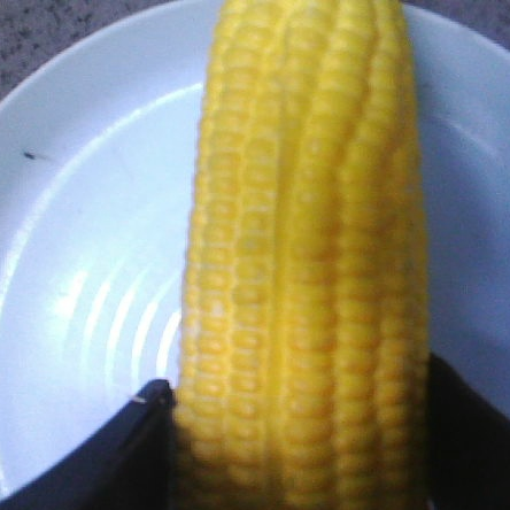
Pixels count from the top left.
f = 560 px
1. Would the plate near (58, 211) mostly fit inside a crop of the image's right half?
[1] yes
[2] no
[2] no
2. Which half of the photo should I crop off to remove the part of the plate near (58, 211), right or left?
[1] left
[2] right
[1] left
